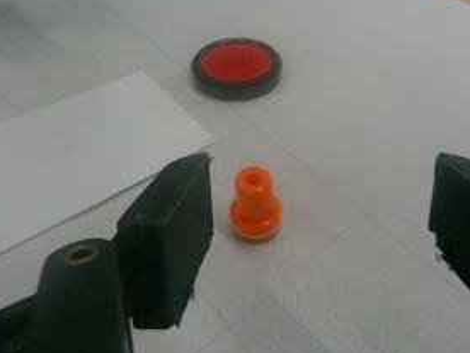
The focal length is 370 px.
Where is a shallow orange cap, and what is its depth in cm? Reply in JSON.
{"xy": [256, 210], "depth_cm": 17.6}
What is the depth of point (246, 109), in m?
0.266
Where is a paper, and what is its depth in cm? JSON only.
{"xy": [22, 174], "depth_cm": 21.9}
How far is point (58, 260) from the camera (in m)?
0.063
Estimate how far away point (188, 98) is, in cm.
27.4
